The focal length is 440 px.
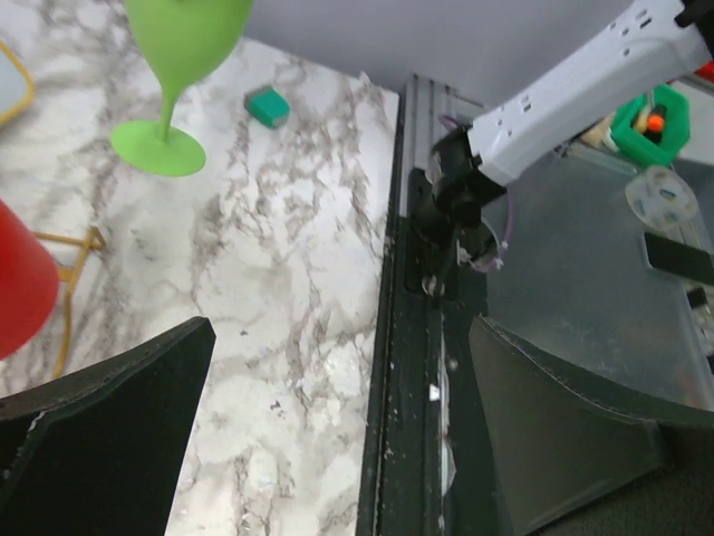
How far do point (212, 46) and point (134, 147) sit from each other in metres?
0.111

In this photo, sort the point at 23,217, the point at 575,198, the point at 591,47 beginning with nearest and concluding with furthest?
the point at 591,47
the point at 23,217
the point at 575,198

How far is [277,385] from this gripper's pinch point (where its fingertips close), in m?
0.302

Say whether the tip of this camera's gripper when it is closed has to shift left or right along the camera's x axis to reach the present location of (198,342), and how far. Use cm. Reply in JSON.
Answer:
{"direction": "left", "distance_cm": 4.4}

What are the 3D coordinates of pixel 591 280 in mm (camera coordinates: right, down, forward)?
(346, 11, 649)

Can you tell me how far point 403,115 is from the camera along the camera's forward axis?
2.269 feet

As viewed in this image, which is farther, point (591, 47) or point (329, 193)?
point (329, 193)

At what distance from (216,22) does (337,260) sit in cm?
28.7

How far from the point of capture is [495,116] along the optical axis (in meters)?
0.438

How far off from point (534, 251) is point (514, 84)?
0.303 meters

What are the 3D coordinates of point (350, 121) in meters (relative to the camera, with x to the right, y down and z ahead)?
(-0.014, -0.223, 0.639)

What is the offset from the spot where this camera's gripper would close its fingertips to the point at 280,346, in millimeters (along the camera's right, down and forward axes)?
(-75, 56, 298)

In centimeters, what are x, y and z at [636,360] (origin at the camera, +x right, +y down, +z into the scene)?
(38.5, 12.1, 60.4)

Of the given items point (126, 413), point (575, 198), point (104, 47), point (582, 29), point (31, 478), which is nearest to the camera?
point (31, 478)

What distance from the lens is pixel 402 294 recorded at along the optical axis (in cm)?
52.6

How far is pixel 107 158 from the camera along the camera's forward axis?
0.481 meters

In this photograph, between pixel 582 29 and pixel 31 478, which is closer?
pixel 31 478

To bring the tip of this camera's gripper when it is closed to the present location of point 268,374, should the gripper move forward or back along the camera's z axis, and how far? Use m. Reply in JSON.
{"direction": "forward", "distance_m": 0.281}

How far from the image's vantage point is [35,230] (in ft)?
1.374

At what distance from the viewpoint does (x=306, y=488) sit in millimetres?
394

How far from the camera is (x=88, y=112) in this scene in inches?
19.69

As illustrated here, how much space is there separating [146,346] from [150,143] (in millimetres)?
298

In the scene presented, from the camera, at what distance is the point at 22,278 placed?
20.7cm

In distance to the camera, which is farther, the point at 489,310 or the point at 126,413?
the point at 489,310

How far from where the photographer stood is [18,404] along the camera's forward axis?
0.252ft

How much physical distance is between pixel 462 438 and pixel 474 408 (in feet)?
0.124

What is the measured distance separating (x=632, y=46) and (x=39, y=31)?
0.646m
